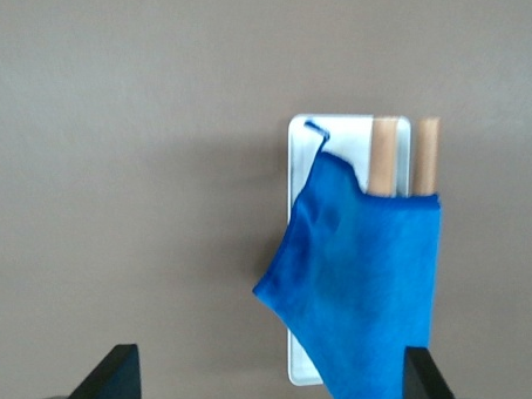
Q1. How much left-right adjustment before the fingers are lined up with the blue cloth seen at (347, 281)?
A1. right: 40mm

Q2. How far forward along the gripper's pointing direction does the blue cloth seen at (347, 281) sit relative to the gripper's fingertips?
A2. 125mm

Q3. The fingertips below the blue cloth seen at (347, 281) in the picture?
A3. yes

